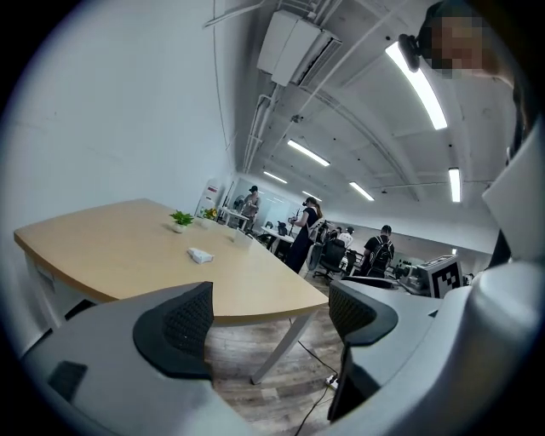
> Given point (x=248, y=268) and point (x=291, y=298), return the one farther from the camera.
Point (x=248, y=268)
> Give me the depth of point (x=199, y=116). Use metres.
About 1.10 metres
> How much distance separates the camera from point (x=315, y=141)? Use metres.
About 3.66 metres
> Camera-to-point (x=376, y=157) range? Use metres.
About 2.95 metres
